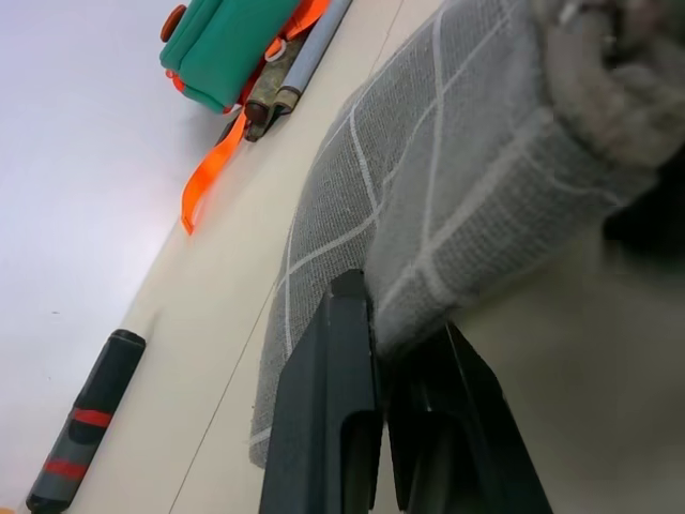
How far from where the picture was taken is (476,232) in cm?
6.7

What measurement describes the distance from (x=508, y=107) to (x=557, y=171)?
12 millimetres

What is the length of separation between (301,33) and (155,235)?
0.358 meters

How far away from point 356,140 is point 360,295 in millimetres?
60

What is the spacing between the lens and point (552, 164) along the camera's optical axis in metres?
0.062

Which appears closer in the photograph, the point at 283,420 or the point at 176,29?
the point at 283,420

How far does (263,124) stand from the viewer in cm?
45.4

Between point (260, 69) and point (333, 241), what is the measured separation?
43.3 centimetres

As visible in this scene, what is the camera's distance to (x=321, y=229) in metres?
0.117

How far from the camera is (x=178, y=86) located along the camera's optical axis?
19.11 inches

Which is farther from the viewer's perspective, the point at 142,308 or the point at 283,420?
the point at 142,308

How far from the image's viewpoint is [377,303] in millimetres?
68

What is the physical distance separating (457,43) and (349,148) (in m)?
0.041

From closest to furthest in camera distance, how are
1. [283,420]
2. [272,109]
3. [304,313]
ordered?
[283,420], [304,313], [272,109]

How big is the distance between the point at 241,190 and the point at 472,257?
0.393 meters

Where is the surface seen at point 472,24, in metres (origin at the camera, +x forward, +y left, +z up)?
(0.085, -0.027, 0.048)

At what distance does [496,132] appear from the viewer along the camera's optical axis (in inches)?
2.63

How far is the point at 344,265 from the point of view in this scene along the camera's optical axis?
0.107m

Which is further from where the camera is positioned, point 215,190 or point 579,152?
point 215,190

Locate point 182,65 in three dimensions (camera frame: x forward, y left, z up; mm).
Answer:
(460, 175, 212)

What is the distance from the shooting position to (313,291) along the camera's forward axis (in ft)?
0.355

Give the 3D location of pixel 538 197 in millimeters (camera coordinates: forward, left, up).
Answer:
(65, -31, 9)

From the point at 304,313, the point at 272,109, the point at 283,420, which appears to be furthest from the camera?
the point at 272,109
